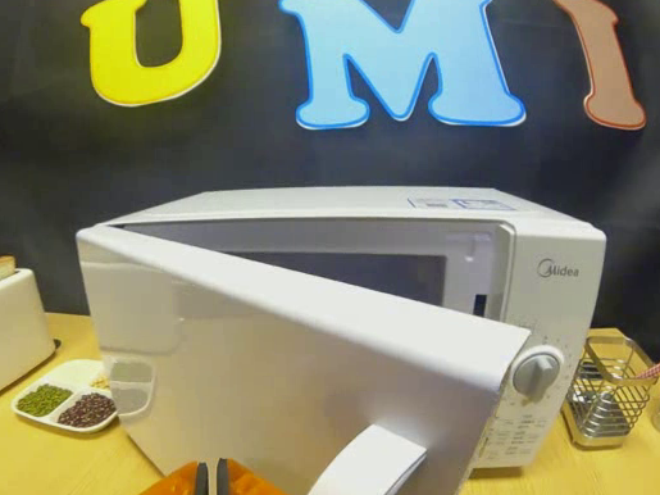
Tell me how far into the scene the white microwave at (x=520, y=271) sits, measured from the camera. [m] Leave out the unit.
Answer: 0.247
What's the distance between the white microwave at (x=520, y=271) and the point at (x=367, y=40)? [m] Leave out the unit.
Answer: 0.507
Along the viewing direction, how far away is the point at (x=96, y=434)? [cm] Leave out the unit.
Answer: 34.8
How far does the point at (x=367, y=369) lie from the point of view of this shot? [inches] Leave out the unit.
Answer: 4.7
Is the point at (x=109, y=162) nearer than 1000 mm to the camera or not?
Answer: Yes
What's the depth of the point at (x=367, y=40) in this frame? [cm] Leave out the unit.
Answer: 58.0
